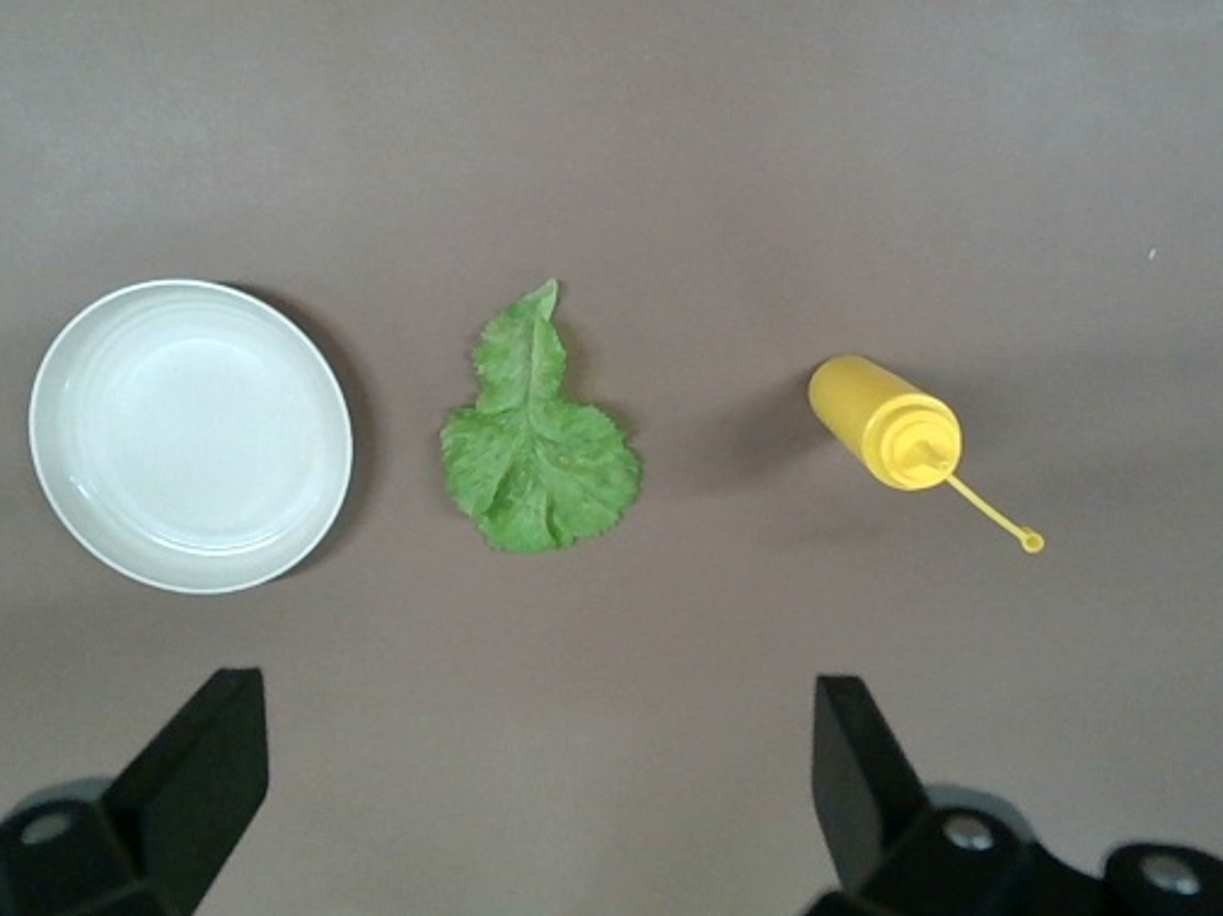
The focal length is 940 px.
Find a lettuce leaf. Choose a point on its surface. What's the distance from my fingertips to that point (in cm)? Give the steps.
Where the fingertips would meet: at (548, 697), depth ≈ 16.4 cm
Lettuce leaf: at (537, 450), depth ≈ 57.6 cm
Forward = object depth - fingertip depth = 57.6 - 16.4 = 41.2 cm
Right of the fingertips ≈ -3.4 cm
Down from the fingertips ≈ -0.2 cm
Distance = √(forward² + right² + down²) = √(41.2² + (-3.4)² + (-0.2)²) = 41.3 cm
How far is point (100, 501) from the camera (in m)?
0.589
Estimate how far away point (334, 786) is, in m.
0.634
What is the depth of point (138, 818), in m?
0.112
